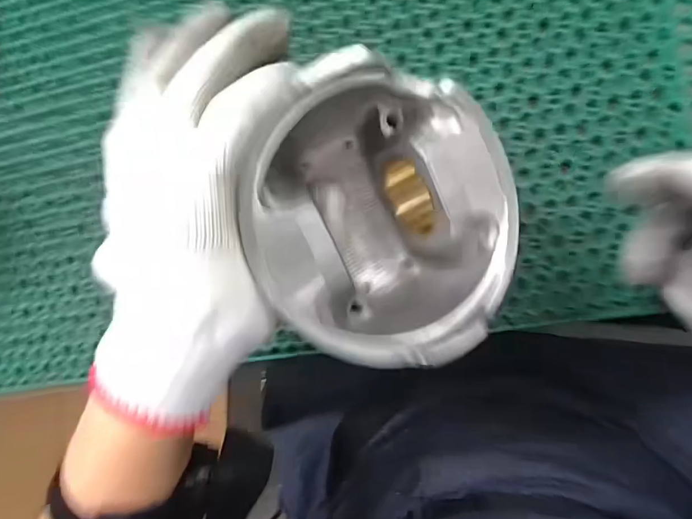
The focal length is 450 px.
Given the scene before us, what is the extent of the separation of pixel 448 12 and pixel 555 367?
32.8cm

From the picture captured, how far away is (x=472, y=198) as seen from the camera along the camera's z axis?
0.18 meters

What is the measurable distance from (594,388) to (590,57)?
11.30 inches

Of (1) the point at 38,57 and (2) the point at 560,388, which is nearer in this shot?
(1) the point at 38,57

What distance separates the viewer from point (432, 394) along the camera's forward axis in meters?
0.48

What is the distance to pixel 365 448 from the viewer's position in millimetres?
409

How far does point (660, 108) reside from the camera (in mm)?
252

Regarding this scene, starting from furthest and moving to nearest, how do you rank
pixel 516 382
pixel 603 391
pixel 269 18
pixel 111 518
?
pixel 516 382, pixel 603 391, pixel 111 518, pixel 269 18

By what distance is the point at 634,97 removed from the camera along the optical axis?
0.26m

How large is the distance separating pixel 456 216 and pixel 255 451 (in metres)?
0.17

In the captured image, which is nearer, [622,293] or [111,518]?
[111,518]

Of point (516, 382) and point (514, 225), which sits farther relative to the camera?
point (516, 382)

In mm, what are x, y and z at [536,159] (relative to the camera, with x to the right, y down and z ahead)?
(111, -57, 263)

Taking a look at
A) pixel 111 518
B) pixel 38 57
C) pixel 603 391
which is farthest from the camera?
pixel 603 391

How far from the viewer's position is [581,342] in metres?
0.42

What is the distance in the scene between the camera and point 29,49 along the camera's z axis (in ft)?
1.10

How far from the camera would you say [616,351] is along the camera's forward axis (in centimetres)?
39.2

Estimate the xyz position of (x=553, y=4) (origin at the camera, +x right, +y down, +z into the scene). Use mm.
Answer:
(119, -146, 265)

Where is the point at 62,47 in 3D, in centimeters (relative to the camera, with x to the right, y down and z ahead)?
(-20.3, -15.1, 33.8)

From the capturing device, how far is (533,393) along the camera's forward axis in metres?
0.44

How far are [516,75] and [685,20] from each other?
3.72 inches

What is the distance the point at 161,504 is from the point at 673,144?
0.33m

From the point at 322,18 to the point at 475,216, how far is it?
182 mm
